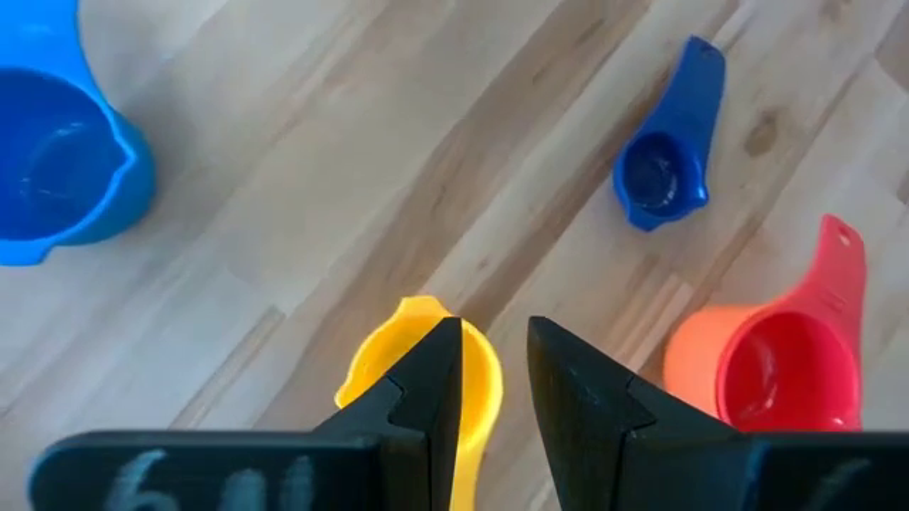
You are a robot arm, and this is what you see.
(1) To point the jaws dead-on at the orange cup at 761,366, how much should they move horizontally and vertically in the tool frame (millimetres)?
Solution: right by 170; down by 97
(2) To point the jaws dead-on at the blue scoop at 661,162, how much should they move horizontally and vertically in the tool frame (millimetres)?
Solution: right by 110; up by 17
(3) Left of the end effector or right of it, where's the handle at 828,295?
Solution: right
